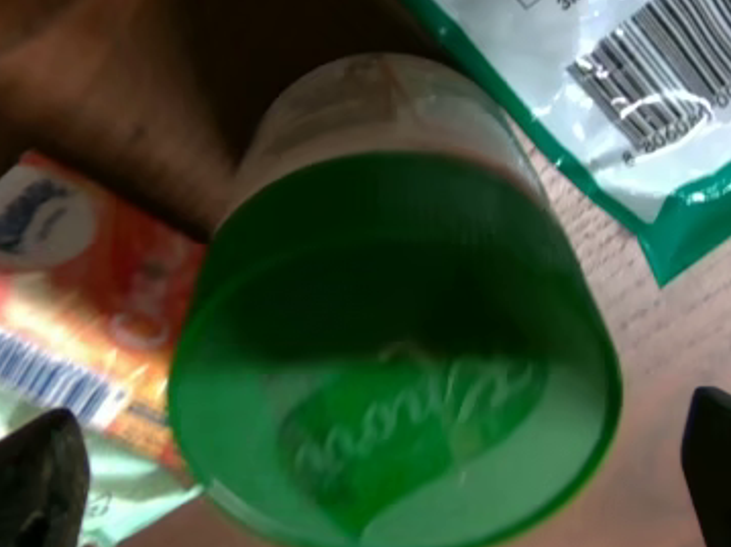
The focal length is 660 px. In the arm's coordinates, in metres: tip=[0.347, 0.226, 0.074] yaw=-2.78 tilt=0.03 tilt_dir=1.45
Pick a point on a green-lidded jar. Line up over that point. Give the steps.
Green-lidded jar: at (398, 381)
Going straight down, the gripper lands at: (368, 445)
Gap right in the image ≈ 0.004 m
Gap up in the image ≈ 0.013 m
Image right, in the arm's axes = (cos(yaw), sin(yaw)) = (cos(-2.78), sin(-2.78)) = (-0.935, -0.354)
Image up, in the arm's axes = (-sin(yaw), cos(yaw)) = (0.354, -0.935)
Move = gap right × image right + gap up × image up = 0.004 × (-0.935, -0.354) + 0.013 × (0.354, -0.935) = (0.001, -0.014) m
Target = tip + move = (0.347, 0.226) + (0.001, -0.014) = (0.348, 0.212) m
Distance to move = √(0.001² + (-0.014)²) = 0.014 m
Already lined up (within 0.02 m)? 0.014 < 0.02, so yes
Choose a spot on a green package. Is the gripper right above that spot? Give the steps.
Green package: at (699, 19)
Going straight down, the gripper lands at: (368, 445)
Gap right in the image ≈ 0.068 m
Gap up in the image ≈ 0.049 m
Image right, in the arm's axes = (cos(yaw), sin(yaw)) = (cos(-2.78), sin(-2.78)) = (-0.935, -0.354)
Image up, in the arm's axes = (-sin(yaw), cos(yaw)) = (0.354, -0.935)
Move = gap right × image right + gap up × image up = 0.068 × (-0.935, -0.354) + 0.049 × (0.354, -0.935) = (-0.046, -0.070) m
Target = tip + move = (0.347, 0.226) + (-0.046, -0.070) = (0.301, 0.156) m
Distance to move = √((-0.046)² + (-0.070)²) = 0.084 m
Lined up (within 0.02 m)? 0.084 ≥ 0.02, so no
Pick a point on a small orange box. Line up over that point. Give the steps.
Small orange box: at (43, 297)
Going straight down, the gripper lands at: (368, 445)
Gap right in the image ≈ -0.064 m
Gap up in the image ≈ 0.003 m
Image right, in the arm's axes = (cos(yaw), sin(yaw)) = (cos(-2.78), sin(-2.78)) = (-0.935, -0.354)
Image up, in the arm's axes = (-sin(yaw), cos(yaw)) = (0.354, -0.935)
Move = gap right × image right + gap up × image up = -0.064 × (-0.935, -0.354) + 0.003 × (0.354, -0.935) = (0.061, 0.020) m
Target = tip + move = (0.347, 0.226) + (0.061, 0.020) = (0.408, 0.246) m
Distance to move = √(0.061² + 0.020²) = 0.064 m
Already lined up (within 0.02 m)? 0.064 ≥ 0.02, so no
